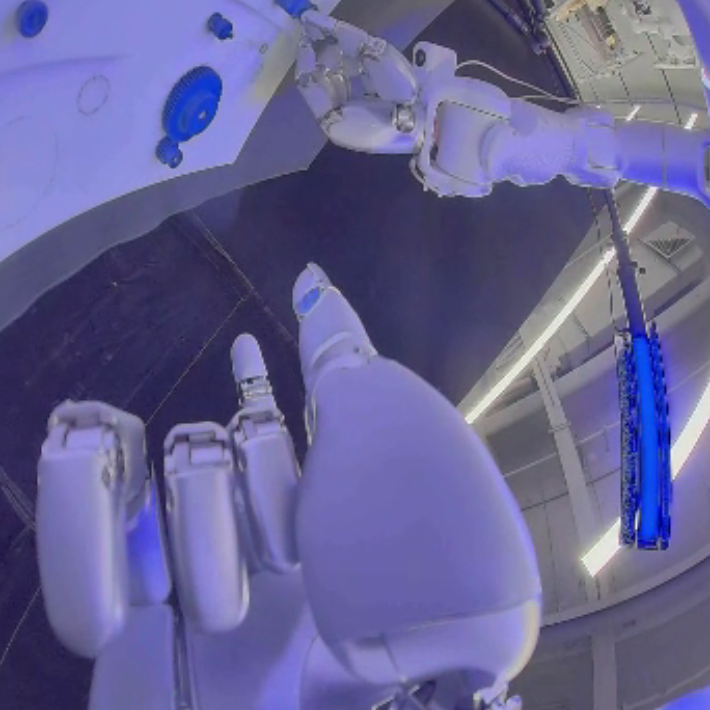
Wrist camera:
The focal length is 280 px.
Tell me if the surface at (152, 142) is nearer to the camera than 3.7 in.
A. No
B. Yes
A
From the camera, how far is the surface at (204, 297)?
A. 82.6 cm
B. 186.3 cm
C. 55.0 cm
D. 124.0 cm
A
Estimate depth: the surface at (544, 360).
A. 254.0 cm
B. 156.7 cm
A
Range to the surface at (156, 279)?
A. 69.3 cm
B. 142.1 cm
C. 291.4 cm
A
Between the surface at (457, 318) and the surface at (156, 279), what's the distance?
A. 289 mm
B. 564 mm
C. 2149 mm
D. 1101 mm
D
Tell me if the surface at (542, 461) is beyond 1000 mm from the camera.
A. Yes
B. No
A
